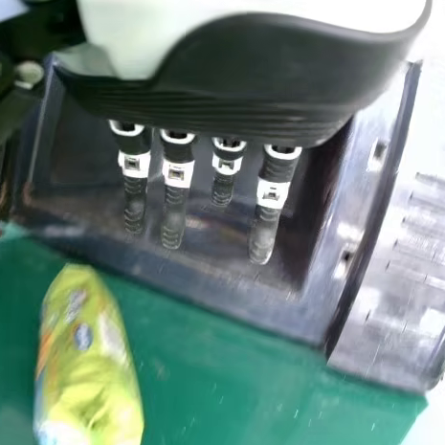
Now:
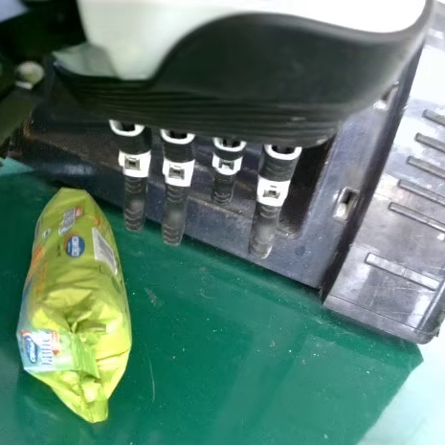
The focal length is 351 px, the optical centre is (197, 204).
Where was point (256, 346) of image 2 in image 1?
[264, 410]
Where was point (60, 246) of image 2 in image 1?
[69, 335]
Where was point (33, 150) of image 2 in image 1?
[34, 215]
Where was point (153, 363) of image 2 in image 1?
[165, 434]
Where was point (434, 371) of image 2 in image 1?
[440, 416]
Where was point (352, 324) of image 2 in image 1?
[357, 377]
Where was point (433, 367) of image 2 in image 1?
[438, 412]
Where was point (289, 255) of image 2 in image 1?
[292, 315]
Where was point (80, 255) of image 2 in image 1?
[89, 346]
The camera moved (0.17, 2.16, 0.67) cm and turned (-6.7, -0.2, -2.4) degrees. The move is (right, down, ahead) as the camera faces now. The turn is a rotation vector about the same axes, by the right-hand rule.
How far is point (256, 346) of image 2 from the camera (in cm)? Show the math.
Match in image 1: (264, 410)
Lens distortion: too large to triangulate
Depth ≈ 21.3 cm
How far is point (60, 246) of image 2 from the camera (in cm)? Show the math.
Match in image 1: (69, 335)
Lens distortion: too large to triangulate
Depth ≈ 16.0 cm
